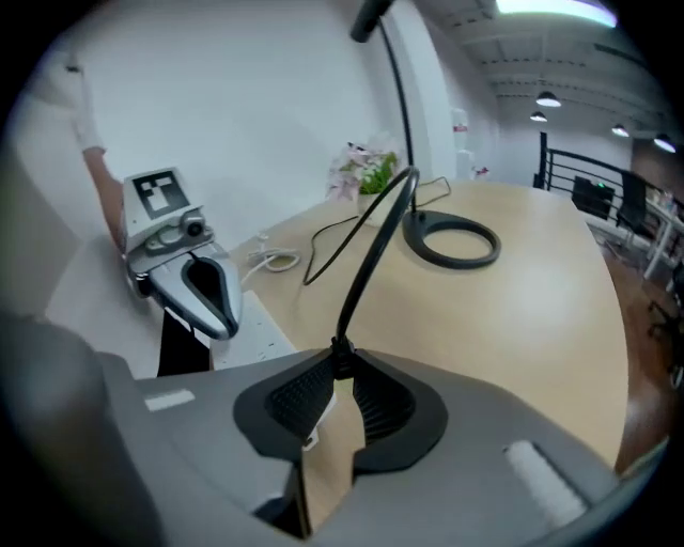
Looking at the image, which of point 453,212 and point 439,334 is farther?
point 453,212

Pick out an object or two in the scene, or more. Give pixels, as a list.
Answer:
- cord (374,247)

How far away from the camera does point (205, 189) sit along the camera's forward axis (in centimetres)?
48.0

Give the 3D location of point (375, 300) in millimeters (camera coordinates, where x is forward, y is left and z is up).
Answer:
(197, -40, -36)

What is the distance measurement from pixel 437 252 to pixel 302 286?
0.218m

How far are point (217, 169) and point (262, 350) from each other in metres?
0.725

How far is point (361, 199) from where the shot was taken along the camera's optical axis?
0.328 metres

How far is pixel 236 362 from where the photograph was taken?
0.142 metres

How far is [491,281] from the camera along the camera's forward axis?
16.1 centimetres

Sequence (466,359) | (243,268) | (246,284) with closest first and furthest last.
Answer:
(466,359) < (246,284) < (243,268)

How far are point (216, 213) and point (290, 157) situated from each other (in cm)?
40.7

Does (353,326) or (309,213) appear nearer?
(353,326)

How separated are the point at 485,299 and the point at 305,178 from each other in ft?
2.691

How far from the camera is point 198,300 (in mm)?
121

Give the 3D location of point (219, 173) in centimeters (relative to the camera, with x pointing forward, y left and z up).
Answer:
(49.0, 49.7, 39.4)

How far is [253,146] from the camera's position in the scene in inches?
20.61

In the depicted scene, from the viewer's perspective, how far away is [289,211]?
2.376 feet

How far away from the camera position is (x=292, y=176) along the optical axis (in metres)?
0.671
